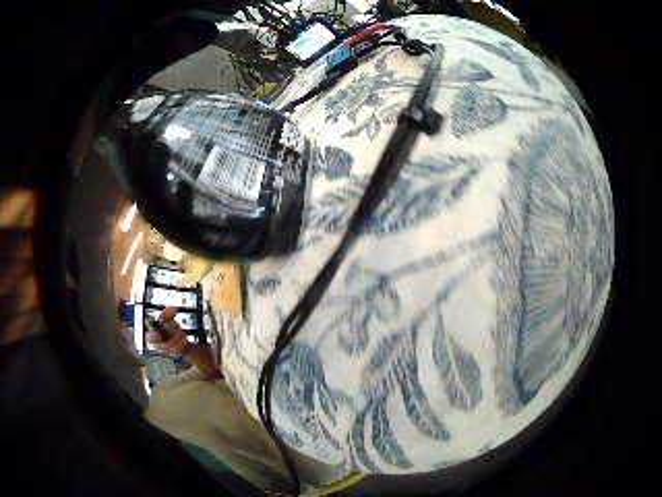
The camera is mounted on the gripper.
How far apart are the spot at pixel (301, 243) and the spot at pixel (447, 145) in real space, point to point? Round it.
About 9 cm, straight-line.
How far away from the viewer does the spot at pixel (288, 286) sit? Round it.
10 cm from the camera.
closer to camera: the spot at pixel (447, 145) or the spot at pixel (301, 243)?
The spot at pixel (447, 145), by the look of it.
